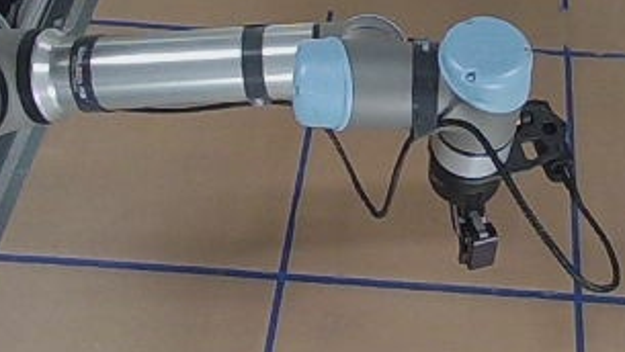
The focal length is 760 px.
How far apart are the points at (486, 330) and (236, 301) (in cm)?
33.3
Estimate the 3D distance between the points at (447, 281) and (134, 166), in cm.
49.4
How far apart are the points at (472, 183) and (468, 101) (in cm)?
13.9
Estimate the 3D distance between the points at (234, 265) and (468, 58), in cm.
59.8
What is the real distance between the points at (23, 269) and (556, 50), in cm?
84.3
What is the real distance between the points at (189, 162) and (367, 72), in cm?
62.0
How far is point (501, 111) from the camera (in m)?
0.610
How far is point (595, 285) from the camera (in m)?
1.019
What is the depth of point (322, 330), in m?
0.983
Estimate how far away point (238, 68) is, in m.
0.725
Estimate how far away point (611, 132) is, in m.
1.155
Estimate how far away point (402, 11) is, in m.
1.299
